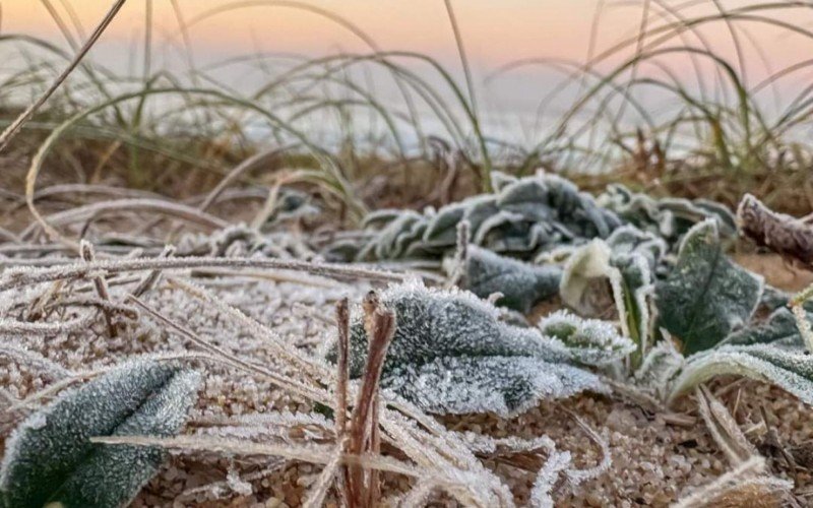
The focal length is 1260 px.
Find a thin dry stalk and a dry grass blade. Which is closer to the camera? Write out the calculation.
Thin dry stalk: at (230, 357), depth ≈ 26.3 cm
Dry grass blade: at (261, 451), depth ≈ 22.3 cm
Compare the depths: 22.3 < 26.3
Answer: dry grass blade
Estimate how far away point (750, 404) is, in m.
0.305
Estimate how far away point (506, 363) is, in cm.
27.7
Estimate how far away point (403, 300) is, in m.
0.274
